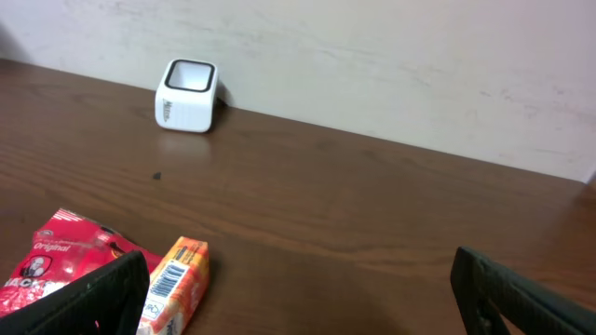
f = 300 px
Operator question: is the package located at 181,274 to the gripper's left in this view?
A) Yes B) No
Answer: A)
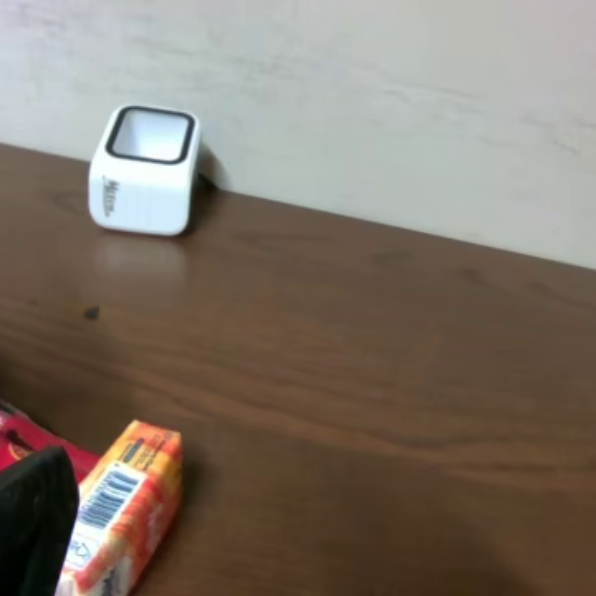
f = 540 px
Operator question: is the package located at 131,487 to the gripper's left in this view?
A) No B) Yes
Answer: B)
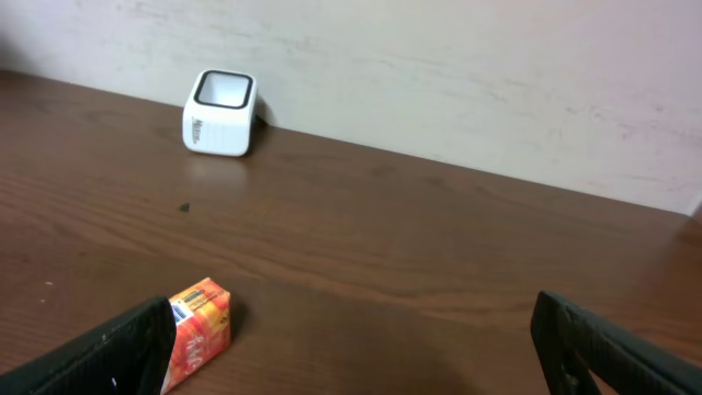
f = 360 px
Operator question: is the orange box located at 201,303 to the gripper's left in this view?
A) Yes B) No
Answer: A)
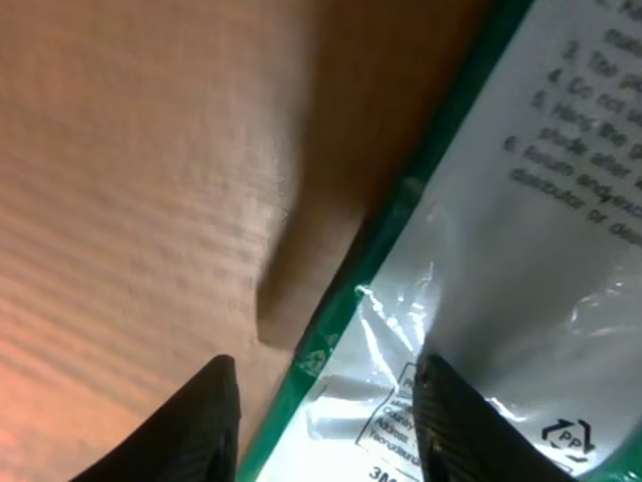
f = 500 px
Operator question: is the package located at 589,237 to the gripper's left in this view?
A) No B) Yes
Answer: A)
